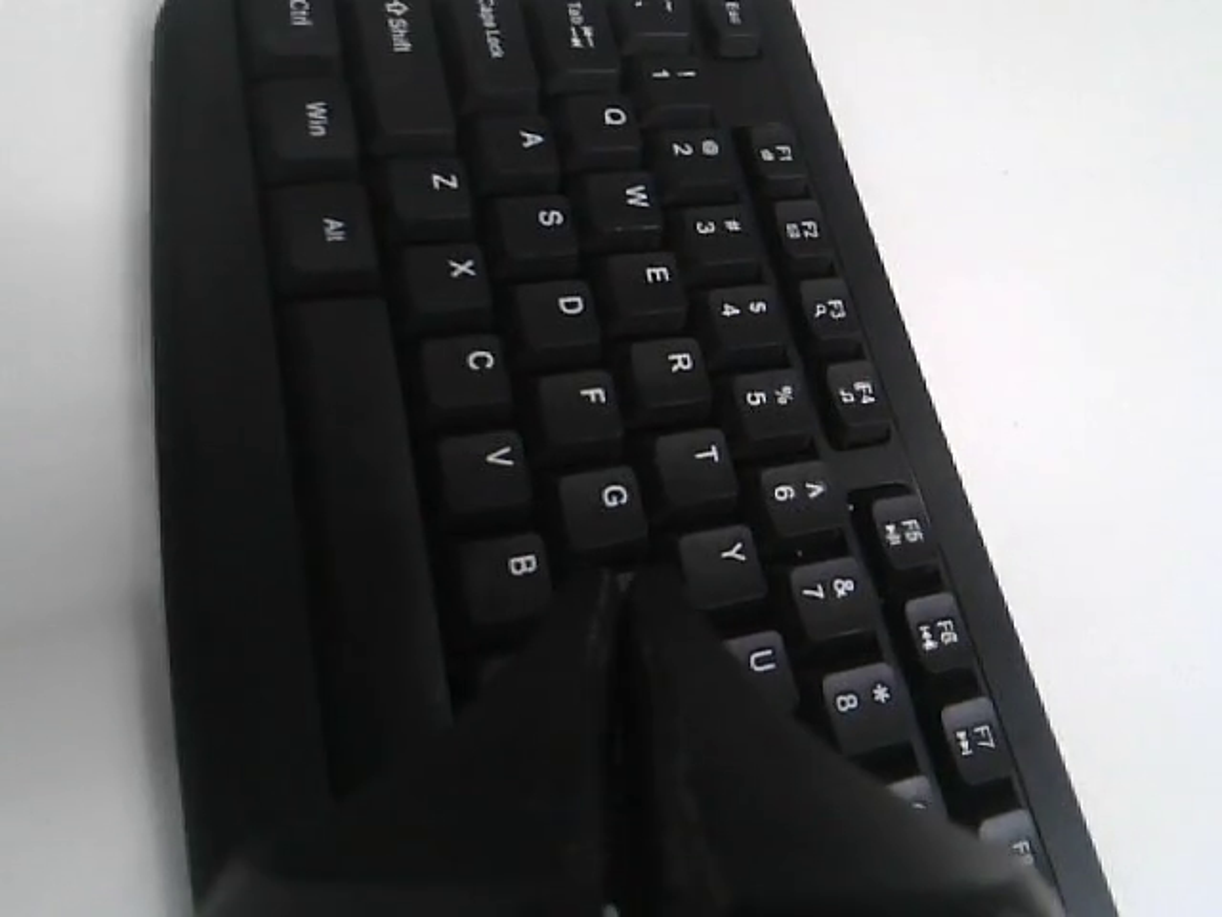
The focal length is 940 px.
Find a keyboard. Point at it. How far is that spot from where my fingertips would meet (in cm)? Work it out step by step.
Where the fingertips would meet: at (622, 684), depth: about 12.0 cm
Keyboard: at (524, 304), depth: about 17.6 cm
Forward = object depth - fingertip depth = 17.6 - 12.0 = 5.6 cm
Right of the fingertips: about -1.8 cm
Down from the fingertips: about -5.5 cm
Total distance = sqrt(forward^2 + right^2 + down^2) = sqrt(5.6^2 + (-1.8)^2 + (-5.5)^2) = 8.1 cm
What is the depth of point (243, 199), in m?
0.174
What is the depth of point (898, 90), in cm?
25.8
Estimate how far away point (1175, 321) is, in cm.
25.9
